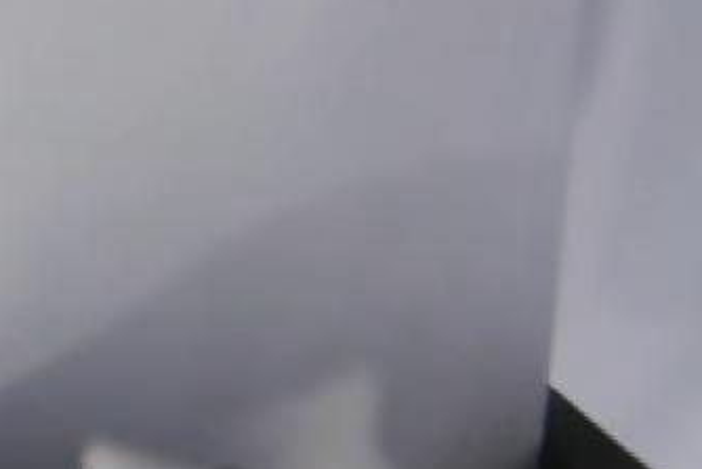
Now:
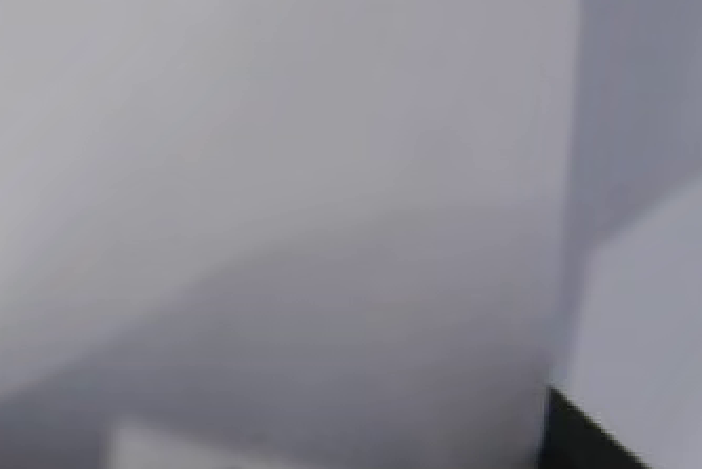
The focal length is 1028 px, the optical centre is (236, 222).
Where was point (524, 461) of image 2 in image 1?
on the gripper
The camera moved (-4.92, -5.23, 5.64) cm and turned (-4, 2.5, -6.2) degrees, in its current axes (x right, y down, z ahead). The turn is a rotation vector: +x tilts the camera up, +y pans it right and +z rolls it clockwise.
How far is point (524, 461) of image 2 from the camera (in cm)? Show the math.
In image 1: it moves with the camera, so can't triangulate
Depth by eye ~ 10.0 cm
